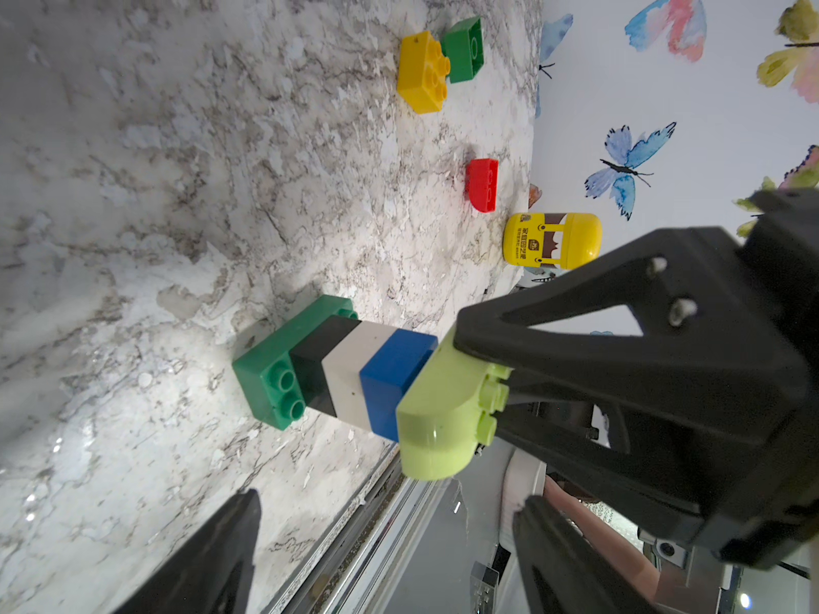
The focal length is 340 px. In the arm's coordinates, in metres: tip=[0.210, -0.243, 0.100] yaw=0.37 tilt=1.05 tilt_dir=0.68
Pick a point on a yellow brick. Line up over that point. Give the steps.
Yellow brick: pixel (426, 67)
Where the gripper would land: (198, 423)
Error right in the image ≈ 0.148 m
Error up in the image ≈ 0.167 m
Image right, in the arm's axes = (cos(yaw), sin(yaw)) = (cos(0.37), sin(0.37)) = (0.932, 0.362)
Image up, in the arm's axes = (-sin(yaw), cos(yaw)) = (-0.362, 0.932)
Move = error right · image right + error up · image up = 0.148 · (0.932, 0.362) + 0.167 · (-0.362, 0.932) = (0.077, 0.209) m
New position = tip + move = (0.210, -0.243) + (0.077, 0.209) = (0.287, -0.034) m
Length of the move = √(0.077² + 0.209²) = 0.223 m
Lined up already (within 0.02 m)? 0.223 ≥ 0.02, so no
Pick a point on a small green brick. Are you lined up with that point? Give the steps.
Small green brick: pixel (265, 369)
Where the gripper would land: (198, 423)
Error right in the image ≈ 0.019 m
Error up in the image ≈ 0.019 m
Image right, in the arm's axes = (cos(yaw), sin(yaw)) = (cos(0.37), sin(0.37)) = (0.932, 0.362)
Image up, in the arm's axes = (-sin(yaw), cos(yaw)) = (-0.362, 0.932)
Move = error right · image right + error up · image up = 0.019 · (0.932, 0.362) + 0.019 · (-0.362, 0.932) = (0.011, 0.025) m
New position = tip + move = (0.210, -0.243) + (0.011, 0.025) = (0.221, -0.218) m
Length of the move = √(0.011² + 0.025²) = 0.027 m
Lined up (within 0.02 m)? 0.027 ≥ 0.02, so no
